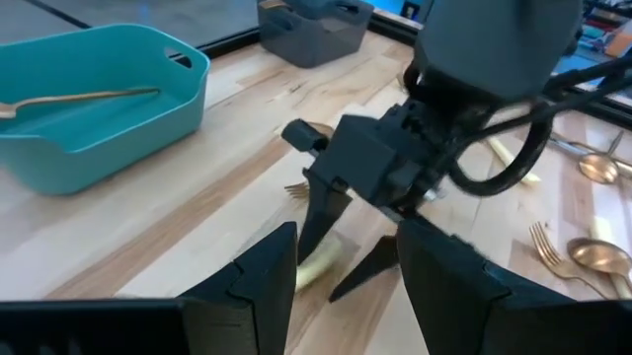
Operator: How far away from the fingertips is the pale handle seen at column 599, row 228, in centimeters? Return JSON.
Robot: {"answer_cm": 42.8}
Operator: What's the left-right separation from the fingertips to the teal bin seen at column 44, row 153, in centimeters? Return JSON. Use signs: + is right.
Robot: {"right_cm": -22.1}
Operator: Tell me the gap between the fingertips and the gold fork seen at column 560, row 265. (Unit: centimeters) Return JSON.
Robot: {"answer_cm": 33.1}
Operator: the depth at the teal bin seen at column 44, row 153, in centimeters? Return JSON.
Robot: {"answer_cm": 24.3}
